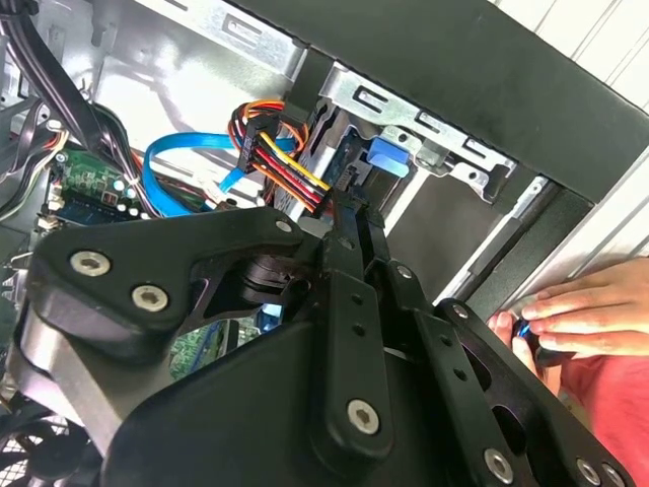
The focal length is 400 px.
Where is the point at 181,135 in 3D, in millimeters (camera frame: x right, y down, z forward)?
(-62, -47, 177)

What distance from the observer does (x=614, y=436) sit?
0.574m

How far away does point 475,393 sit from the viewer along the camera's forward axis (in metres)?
0.080

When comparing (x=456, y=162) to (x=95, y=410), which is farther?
(x=456, y=162)

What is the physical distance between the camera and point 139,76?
11.12 inches

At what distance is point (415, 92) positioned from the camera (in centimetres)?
13.4

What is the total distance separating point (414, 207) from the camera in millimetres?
292

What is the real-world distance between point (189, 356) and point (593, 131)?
0.387 metres

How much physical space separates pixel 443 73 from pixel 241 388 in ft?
0.379

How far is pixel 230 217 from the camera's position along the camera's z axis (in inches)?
4.02

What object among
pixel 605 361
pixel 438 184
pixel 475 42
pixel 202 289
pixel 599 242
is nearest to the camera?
pixel 202 289

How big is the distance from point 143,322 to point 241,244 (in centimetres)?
3.4

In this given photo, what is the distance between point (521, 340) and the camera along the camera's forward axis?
400 millimetres

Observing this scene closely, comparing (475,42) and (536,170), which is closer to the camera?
(475,42)

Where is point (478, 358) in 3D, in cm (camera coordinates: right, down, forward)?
(4.1, 3.1, 10.7)

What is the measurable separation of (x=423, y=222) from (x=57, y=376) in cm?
23.3

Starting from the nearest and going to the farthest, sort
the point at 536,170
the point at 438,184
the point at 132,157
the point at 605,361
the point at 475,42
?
the point at 475,42, the point at 536,170, the point at 132,157, the point at 438,184, the point at 605,361

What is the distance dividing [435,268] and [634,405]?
53.6 cm

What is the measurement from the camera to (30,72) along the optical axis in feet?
0.532

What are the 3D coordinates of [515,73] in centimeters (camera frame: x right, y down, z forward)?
(6.4, -5.6, 13.3)

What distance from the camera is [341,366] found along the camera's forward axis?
2.77 inches

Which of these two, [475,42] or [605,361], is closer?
[475,42]

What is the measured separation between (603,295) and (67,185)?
47.1 cm
